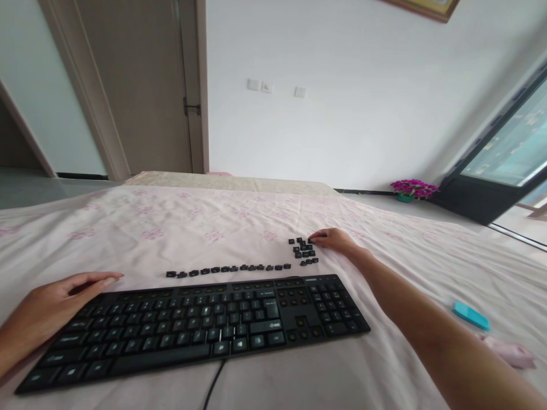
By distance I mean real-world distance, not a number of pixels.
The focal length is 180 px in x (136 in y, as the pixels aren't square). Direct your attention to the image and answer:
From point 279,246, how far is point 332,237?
5.50 inches

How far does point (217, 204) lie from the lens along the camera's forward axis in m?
0.657

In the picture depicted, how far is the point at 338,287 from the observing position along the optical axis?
0.353 meters

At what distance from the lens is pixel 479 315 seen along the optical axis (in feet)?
1.162

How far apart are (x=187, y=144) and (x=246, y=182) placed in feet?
4.398

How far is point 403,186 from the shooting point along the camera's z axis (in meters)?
2.290

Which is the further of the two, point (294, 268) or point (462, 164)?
point (462, 164)

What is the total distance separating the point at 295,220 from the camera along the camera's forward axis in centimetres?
61.6

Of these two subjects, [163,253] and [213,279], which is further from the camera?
[163,253]

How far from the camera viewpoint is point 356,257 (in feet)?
1.221

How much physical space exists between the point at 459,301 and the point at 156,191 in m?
0.967

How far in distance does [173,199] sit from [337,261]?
60.5 cm

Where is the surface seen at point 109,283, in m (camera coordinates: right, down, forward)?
(-0.273, 0.174, 0.305)

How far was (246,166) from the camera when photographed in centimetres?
175.8

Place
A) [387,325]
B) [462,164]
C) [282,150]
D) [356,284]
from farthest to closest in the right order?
[462,164]
[282,150]
[356,284]
[387,325]

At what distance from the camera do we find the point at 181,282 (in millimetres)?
347

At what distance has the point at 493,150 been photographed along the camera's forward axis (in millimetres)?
2284

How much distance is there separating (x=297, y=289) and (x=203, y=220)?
0.364 meters

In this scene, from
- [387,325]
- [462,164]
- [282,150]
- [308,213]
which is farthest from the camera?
[462,164]

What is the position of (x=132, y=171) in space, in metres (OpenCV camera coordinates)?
(-1.530, -0.490, 1.945)

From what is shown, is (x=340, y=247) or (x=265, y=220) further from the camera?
(x=265, y=220)

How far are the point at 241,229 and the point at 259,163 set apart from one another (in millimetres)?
1393

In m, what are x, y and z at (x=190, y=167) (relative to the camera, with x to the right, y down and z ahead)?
(-0.934, -0.575, 2.024)
